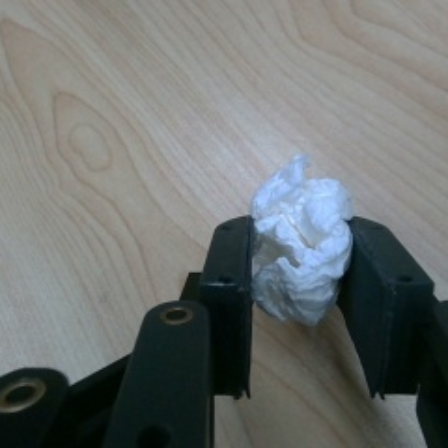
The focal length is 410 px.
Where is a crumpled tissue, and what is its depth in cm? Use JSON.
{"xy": [299, 247], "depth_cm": 9.3}
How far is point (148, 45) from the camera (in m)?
0.171
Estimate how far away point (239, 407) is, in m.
0.116
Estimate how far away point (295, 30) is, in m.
0.166
